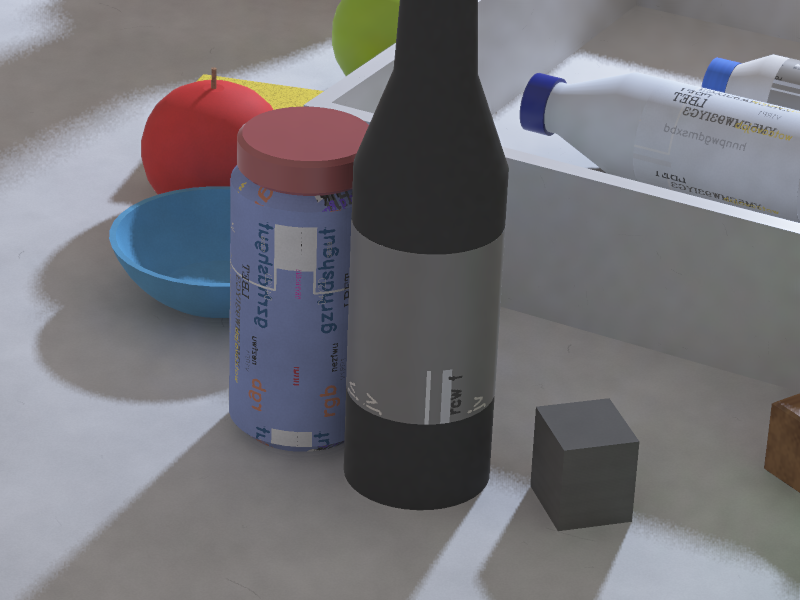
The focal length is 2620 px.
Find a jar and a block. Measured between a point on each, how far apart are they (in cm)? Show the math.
Jar: pixel (291, 276), depth: about 103.9 cm
Block: pixel (584, 464), depth: about 102.6 cm
Gap in the image plane: about 13.7 cm
Depth gap = 103.9 - 102.6 = 1.3 cm
Distance = sqrt(gap in the image plane^2 + depth gap^2) = sqrt(13.7^2 + 1.3^2) = 13.8 cm
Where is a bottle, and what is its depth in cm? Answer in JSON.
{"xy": [676, 137], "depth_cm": 127.5}
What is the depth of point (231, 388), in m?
1.087
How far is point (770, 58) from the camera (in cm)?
134.7
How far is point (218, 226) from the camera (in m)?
1.229
